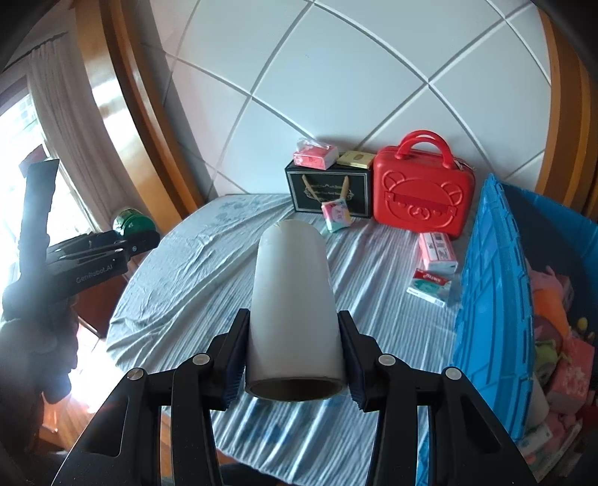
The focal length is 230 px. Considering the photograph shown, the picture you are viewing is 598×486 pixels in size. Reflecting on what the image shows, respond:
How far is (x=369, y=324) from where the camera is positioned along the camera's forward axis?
1.600ft

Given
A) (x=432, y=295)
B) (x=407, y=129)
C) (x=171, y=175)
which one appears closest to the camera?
(x=432, y=295)

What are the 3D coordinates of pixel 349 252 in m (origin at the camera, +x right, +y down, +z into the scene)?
(0.159, -0.010, 0.654)

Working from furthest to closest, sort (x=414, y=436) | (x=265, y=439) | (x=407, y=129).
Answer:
(x=407, y=129)
(x=265, y=439)
(x=414, y=436)

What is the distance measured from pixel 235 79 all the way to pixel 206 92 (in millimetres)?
150

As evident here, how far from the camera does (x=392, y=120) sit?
0.587 metres

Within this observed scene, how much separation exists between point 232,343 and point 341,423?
0.406 metres

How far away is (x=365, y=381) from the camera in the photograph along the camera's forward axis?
6.7 centimetres

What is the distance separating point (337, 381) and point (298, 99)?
0.806 metres

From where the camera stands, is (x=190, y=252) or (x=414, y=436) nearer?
(x=414, y=436)

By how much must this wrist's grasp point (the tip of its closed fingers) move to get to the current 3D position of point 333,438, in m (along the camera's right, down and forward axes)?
(0.073, 0.309, 0.200)

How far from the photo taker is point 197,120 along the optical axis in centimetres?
82.0

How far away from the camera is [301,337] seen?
0.286ft

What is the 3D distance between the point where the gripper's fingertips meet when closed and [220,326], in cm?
50.1

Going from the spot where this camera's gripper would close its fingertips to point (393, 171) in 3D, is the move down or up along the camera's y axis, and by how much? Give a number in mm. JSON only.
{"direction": "up", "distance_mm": 258}

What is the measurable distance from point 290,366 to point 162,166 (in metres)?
1.178

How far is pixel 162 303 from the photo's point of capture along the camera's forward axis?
66.3cm

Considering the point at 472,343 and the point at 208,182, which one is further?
the point at 208,182

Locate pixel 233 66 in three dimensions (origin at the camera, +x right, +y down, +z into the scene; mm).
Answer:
(-222, -682, 602)

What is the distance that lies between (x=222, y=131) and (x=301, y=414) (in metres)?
1.004

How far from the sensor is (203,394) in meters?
0.061

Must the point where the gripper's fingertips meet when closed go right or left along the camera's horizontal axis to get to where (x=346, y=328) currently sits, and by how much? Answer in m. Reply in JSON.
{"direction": "right", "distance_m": 0.023}

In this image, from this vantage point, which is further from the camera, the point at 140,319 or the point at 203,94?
the point at 203,94

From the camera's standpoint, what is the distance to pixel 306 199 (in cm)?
78.4

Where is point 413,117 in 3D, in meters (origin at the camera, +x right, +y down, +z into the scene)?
(0.368, -0.426, 0.550)

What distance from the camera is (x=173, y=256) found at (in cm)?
83.2

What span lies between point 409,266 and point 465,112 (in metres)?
0.523
